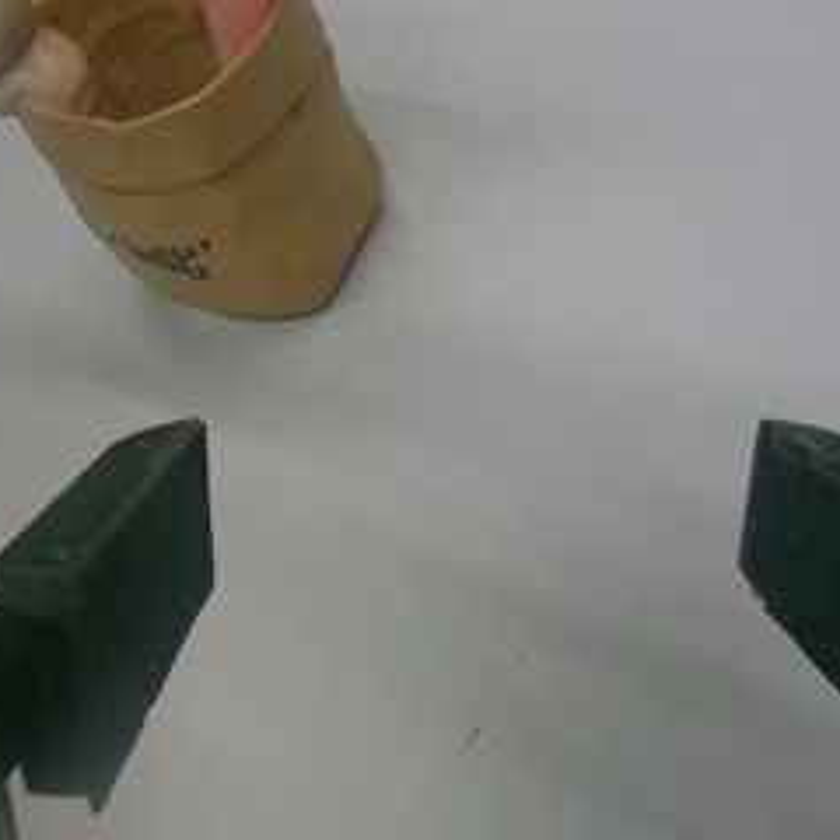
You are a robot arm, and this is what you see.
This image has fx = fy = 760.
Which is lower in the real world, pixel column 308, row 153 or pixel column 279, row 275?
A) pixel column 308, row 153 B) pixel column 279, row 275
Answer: B
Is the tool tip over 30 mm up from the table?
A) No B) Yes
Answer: B
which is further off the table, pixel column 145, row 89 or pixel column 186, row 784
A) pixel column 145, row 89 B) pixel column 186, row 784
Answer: A
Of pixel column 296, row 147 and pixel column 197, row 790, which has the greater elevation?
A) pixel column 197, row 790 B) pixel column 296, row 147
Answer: B
